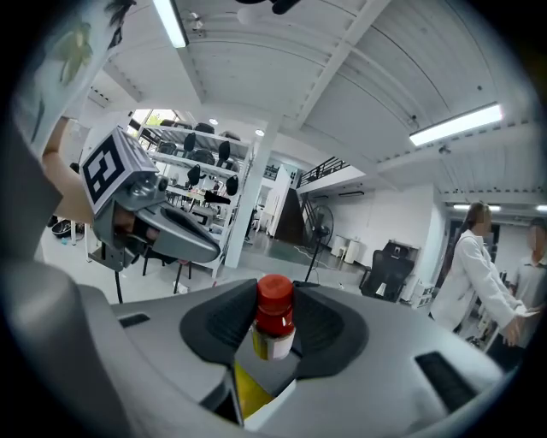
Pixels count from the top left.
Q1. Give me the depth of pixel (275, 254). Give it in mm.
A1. The camera is 2652 millimeters from pixel (275, 254).

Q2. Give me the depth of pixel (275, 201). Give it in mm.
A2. The camera is 5094 millimeters from pixel (275, 201).

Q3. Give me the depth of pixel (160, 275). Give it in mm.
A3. The camera is 1179 millimeters from pixel (160, 275).

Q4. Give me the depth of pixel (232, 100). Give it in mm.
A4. The camera is 1863 millimeters from pixel (232, 100).

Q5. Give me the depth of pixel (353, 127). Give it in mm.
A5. The camera is 1715 millimeters from pixel (353, 127).

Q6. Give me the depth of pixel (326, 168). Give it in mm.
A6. The camera is 5140 millimeters from pixel (326, 168).

